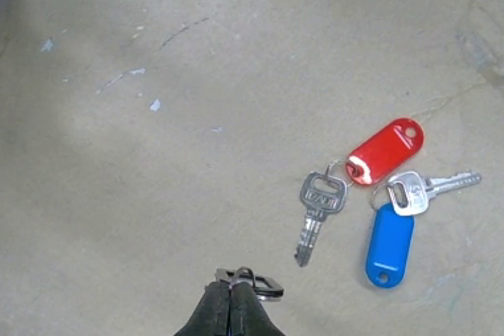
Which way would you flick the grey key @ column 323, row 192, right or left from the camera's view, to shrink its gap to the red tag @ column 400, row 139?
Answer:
Right
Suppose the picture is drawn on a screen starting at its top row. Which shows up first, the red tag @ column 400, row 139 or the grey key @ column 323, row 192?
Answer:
The red tag
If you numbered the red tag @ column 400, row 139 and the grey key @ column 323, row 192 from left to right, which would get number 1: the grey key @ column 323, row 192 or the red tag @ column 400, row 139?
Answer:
The grey key
